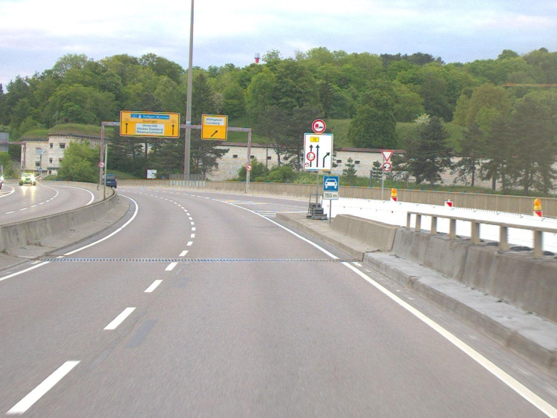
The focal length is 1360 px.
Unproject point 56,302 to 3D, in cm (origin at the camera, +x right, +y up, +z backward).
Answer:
(-316, -132, -1933)

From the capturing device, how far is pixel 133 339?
47.4 ft

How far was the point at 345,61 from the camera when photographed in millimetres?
58261

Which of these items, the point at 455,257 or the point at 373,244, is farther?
the point at 373,244

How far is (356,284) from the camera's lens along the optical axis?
23.7m

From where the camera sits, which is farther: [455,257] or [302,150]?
[302,150]

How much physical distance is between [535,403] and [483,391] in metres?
0.65

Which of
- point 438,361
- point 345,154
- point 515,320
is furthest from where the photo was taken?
point 345,154

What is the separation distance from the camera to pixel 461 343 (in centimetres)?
1434

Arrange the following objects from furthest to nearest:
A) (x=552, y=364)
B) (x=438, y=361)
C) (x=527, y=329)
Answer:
(x=527, y=329)
(x=438, y=361)
(x=552, y=364)

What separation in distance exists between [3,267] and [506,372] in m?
16.1

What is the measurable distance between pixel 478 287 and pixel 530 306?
12.9 ft

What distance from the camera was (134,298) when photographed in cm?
2024

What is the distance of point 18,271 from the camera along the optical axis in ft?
87.2

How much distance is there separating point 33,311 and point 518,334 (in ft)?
22.8

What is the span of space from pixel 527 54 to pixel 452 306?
7206 mm

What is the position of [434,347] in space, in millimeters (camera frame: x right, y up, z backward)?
(1606, -1415, -13951)

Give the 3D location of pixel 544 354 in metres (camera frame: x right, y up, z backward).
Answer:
(2.38, -1.30, -12.14)

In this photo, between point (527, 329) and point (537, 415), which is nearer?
point (537, 415)

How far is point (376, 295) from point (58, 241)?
18255 millimetres

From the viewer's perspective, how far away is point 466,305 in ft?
57.5

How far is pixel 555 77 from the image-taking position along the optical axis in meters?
11.9

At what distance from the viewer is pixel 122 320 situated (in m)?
16.6
